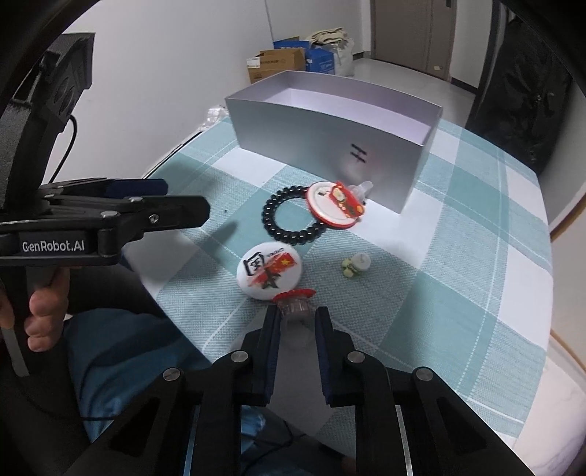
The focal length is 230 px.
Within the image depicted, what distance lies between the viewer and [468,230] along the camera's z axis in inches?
5.75

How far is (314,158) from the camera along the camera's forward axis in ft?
0.567

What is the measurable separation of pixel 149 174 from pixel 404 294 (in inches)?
43.16

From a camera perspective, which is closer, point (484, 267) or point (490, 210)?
point (484, 267)

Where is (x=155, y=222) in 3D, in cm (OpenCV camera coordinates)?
(-7.0, -1.5, 9.5)

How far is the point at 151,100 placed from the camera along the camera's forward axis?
639 millimetres

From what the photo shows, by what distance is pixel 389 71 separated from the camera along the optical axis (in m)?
1.412

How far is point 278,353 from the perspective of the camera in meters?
0.120

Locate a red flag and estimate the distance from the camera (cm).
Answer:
(272, 270), 13.8 cm

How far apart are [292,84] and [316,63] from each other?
1.131 meters

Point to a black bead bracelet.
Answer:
(291, 222)

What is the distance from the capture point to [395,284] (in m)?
0.134

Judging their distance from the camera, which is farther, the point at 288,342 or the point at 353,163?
the point at 353,163

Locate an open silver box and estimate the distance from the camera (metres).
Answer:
(330,136), 0.145 metres

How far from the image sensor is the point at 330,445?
0.089 metres

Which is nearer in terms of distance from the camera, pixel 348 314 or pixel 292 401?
pixel 292 401

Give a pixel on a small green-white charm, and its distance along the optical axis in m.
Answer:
[355,266], 0.132 m

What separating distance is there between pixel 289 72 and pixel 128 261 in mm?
268

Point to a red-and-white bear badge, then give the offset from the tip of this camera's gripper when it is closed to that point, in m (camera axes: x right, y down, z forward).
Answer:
[335,205], offset (0.025, -0.071, 0.027)

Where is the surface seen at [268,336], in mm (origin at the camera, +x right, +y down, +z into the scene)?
(-12, 35, 90)

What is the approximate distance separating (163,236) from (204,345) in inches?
4.13

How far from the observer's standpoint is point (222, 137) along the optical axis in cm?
24.1
